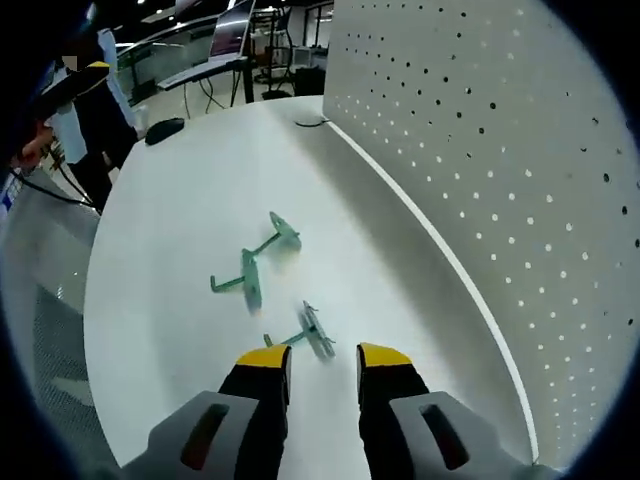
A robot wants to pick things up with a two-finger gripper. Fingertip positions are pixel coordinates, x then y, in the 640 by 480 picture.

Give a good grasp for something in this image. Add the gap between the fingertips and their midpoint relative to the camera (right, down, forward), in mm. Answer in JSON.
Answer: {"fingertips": [[257, 234], [313, 241]], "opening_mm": 51, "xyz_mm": [-33, -8, 183]}

